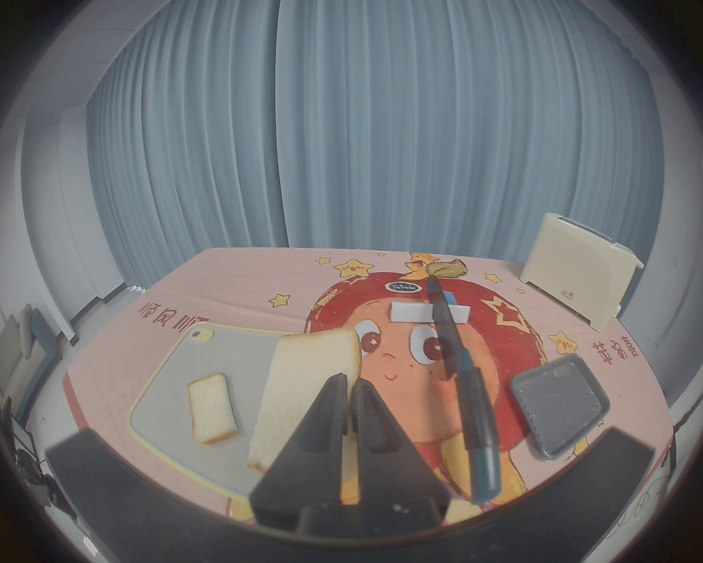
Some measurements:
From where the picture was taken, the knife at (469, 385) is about 5 inches away.
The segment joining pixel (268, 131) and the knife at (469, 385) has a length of 44 inches.
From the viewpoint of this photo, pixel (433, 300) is 10 inches away.
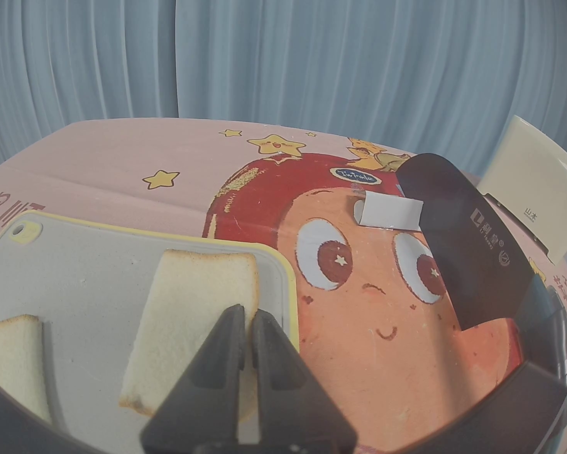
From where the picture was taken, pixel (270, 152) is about 10 inches away.
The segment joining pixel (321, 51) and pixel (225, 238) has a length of 33 inches.
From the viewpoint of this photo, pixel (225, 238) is 5 inches away.
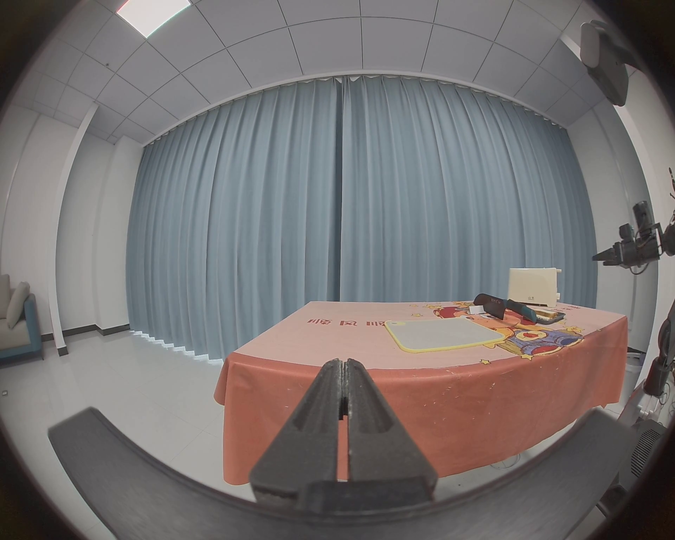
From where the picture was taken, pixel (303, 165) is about 53 inches away.
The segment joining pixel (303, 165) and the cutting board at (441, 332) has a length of 58 inches.
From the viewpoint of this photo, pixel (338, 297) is 53 inches away.
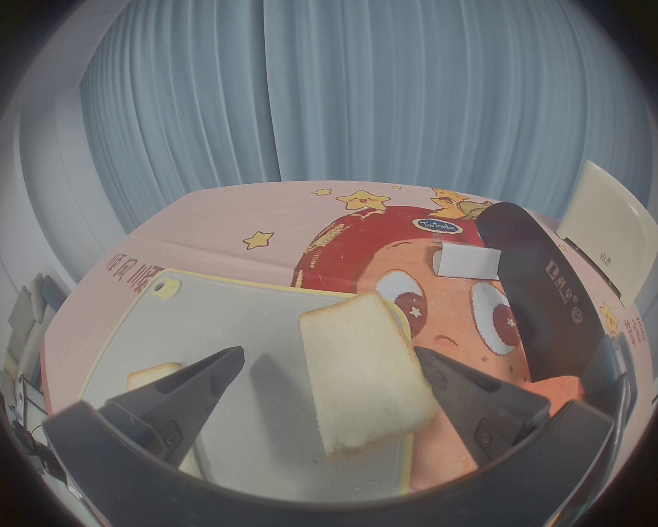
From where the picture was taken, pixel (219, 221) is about 10 inches away.
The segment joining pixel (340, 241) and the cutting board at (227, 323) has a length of 5 inches.
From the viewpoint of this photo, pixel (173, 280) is 6 inches away.
